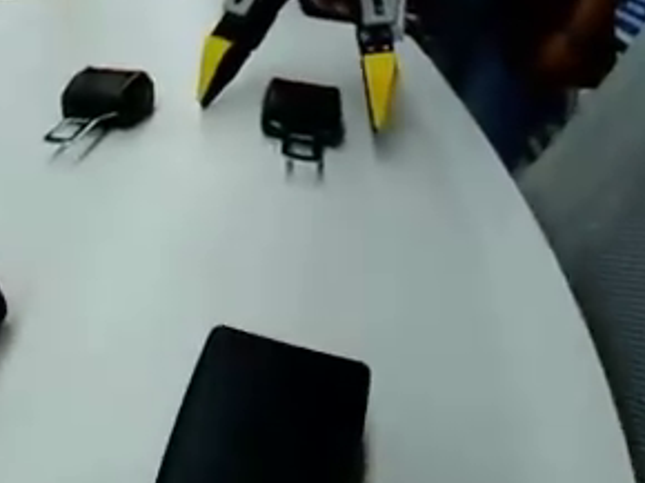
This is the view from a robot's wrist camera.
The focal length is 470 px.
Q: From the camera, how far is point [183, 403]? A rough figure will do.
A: 11cm
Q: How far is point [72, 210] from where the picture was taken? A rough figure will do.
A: 20cm
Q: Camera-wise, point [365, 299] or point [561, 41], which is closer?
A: Point [365, 299]
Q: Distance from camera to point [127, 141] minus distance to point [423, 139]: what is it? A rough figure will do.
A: -7cm
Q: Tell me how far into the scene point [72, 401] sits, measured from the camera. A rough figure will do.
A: 13cm
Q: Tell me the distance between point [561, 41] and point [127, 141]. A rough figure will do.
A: 84cm
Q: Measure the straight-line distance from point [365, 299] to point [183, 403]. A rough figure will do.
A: 10cm
